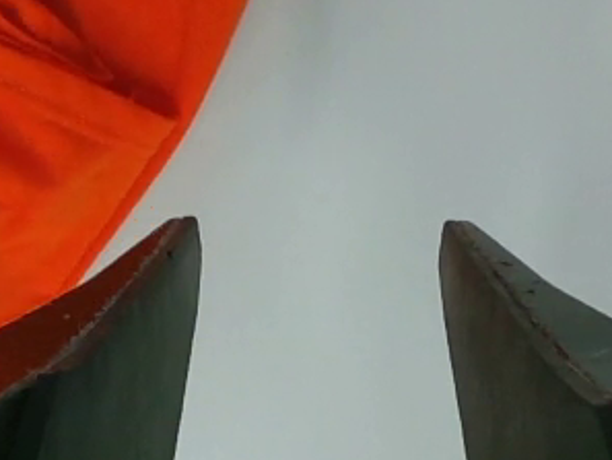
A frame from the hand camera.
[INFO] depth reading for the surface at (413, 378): 14.2 in
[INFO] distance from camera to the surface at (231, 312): 14.0 in
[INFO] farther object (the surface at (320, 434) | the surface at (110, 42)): The surface at (320, 434)
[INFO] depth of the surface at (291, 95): 12.6 in
